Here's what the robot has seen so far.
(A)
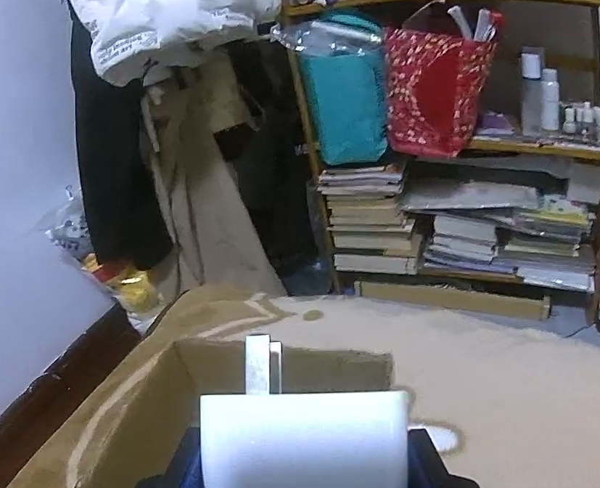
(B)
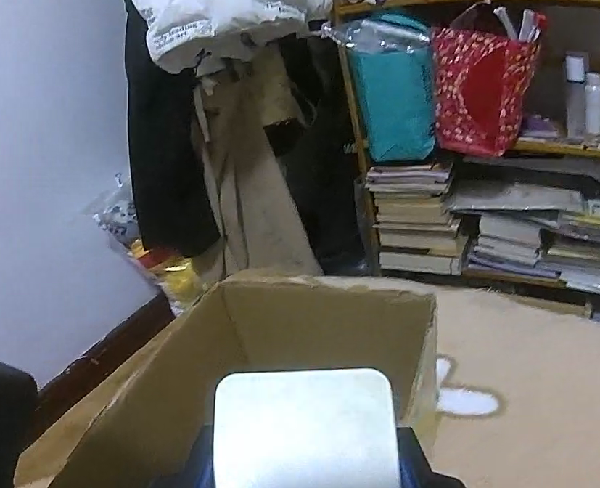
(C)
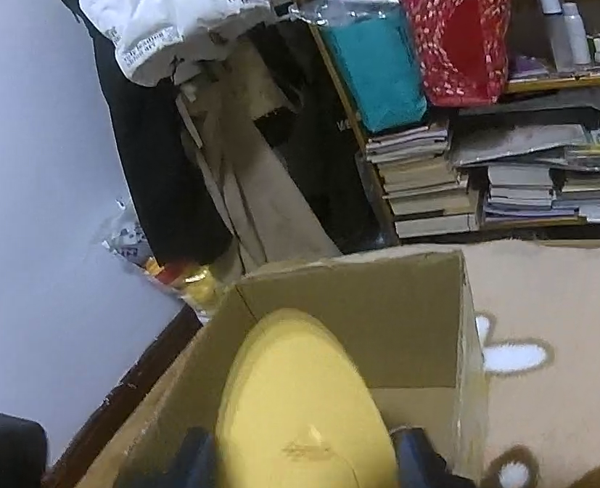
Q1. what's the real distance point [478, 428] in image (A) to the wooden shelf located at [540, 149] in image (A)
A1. about 68.6 centimetres

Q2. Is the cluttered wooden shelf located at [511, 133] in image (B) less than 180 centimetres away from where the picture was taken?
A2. yes

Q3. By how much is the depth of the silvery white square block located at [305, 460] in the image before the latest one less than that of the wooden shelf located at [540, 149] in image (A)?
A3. 69.3 centimetres

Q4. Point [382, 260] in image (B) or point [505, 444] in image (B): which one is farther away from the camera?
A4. point [382, 260] in image (B)

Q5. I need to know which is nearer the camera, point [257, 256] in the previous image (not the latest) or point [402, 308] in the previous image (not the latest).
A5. point [402, 308] in the previous image (not the latest)

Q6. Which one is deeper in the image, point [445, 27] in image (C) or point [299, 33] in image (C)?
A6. point [299, 33] in image (C)

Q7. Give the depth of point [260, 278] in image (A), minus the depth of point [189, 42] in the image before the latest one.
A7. 41.2 centimetres

